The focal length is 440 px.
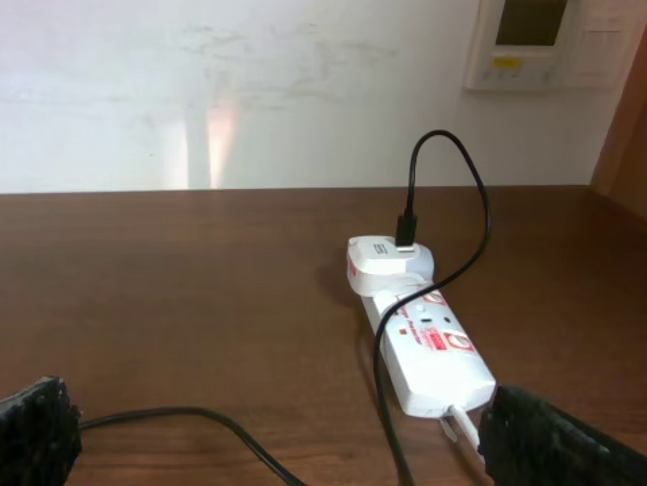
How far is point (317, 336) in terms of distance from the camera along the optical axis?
363mm

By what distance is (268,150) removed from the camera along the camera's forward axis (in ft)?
1.943

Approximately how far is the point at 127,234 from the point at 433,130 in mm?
426

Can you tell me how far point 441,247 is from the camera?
51.0 cm

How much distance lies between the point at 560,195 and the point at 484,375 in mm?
460

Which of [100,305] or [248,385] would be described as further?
[100,305]

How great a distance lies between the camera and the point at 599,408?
1.063 ft

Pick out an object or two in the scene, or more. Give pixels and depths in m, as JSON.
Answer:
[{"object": "white socket", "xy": [429, 354], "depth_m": 0.317}, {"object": "white adapter", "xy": [387, 257], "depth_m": 0.371}]

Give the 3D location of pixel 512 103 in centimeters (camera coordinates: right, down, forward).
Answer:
(25.8, -19.1, 62.2)

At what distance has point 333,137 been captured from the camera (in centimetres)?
60.0

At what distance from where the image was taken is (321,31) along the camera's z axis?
53.0 centimetres

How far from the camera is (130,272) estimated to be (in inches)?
16.59

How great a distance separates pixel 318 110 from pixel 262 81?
82mm

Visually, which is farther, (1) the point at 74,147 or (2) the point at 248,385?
(1) the point at 74,147

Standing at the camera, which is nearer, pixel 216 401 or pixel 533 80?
pixel 216 401

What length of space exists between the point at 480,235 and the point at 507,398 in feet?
1.555

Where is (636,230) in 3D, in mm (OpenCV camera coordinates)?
(393, -16, 586)

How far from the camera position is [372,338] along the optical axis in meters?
0.367
